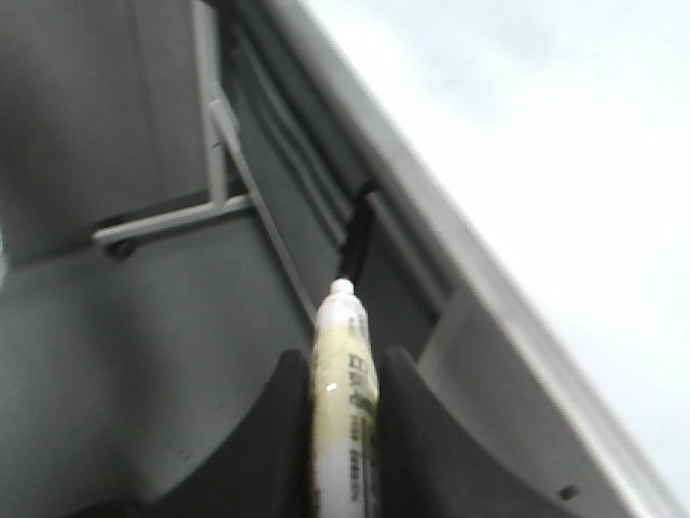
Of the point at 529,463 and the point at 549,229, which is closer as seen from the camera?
the point at 549,229

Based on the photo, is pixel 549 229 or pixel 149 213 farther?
pixel 149 213

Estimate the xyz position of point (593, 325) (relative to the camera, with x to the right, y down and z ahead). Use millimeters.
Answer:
(124, 39, 269)

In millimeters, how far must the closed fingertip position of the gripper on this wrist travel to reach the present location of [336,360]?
16

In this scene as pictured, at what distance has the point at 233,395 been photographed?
1.155 meters

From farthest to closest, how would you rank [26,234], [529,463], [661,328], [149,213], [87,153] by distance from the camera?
[149,213], [26,234], [87,153], [529,463], [661,328]

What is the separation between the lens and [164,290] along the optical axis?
51.11 inches

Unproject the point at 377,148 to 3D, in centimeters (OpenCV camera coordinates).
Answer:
(2.0, -6.9, 36.5)

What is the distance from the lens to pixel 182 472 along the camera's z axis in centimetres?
104.9

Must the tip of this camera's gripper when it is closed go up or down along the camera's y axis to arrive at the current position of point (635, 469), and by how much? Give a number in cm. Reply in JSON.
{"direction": "down", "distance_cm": 7.0}

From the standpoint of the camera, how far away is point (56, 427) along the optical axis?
107.1 cm

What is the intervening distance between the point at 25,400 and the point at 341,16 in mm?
1066

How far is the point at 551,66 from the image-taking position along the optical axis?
1.042 ft

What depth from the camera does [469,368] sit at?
440 millimetres

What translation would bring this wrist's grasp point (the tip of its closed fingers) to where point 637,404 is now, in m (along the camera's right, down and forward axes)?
(0.135, 0.042, 0.134)

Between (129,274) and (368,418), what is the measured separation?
1.337 meters

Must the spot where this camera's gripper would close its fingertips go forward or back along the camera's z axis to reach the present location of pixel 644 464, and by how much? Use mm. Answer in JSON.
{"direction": "forward", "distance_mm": 126}

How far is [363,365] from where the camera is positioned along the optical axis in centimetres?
10.5

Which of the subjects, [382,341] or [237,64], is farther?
[237,64]

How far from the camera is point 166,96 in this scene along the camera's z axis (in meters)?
1.036

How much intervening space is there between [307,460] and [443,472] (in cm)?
2.9

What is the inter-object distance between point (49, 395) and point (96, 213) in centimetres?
40.3

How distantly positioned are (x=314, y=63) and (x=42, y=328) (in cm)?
106.6

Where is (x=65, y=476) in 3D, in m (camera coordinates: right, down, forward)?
(-0.543, 0.436, 1.016)

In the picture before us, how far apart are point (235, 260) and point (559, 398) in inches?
46.26

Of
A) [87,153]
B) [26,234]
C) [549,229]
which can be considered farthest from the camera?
[26,234]

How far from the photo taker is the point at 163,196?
1.261m
